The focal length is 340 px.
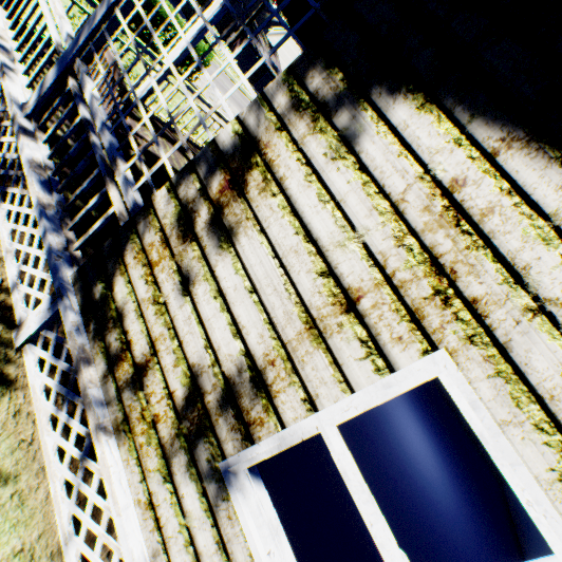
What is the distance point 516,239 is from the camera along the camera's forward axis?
1656 mm

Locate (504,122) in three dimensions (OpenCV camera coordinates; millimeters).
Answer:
(1133, -811, 1725)

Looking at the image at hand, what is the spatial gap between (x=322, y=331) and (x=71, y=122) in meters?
5.08

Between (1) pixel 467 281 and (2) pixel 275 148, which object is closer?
(1) pixel 467 281

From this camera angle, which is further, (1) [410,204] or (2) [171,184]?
(2) [171,184]

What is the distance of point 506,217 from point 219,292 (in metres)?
1.76

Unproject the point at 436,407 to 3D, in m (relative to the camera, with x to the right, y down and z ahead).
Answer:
(6.93, 5.61, 15.42)

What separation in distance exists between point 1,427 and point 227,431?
236 cm

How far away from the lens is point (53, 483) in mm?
3100

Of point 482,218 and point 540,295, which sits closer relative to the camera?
point 540,295

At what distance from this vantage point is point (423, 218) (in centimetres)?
185

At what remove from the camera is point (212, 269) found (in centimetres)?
245

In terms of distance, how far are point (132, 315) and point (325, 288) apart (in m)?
1.68

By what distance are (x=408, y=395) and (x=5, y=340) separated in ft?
39.2

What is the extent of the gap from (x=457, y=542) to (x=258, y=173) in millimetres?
9612

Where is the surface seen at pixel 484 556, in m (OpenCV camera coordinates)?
(5.13, 6.95, 8.87)

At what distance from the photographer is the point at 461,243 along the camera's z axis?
1.76m

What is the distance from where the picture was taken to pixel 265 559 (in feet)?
6.80

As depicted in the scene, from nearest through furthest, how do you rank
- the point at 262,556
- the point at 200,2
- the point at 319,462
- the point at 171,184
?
the point at 262,556 < the point at 171,184 < the point at 319,462 < the point at 200,2

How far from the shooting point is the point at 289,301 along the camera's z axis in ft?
7.07

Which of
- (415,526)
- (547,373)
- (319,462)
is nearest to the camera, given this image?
(547,373)

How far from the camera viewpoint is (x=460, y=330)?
1723 mm

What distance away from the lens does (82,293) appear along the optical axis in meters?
3.10
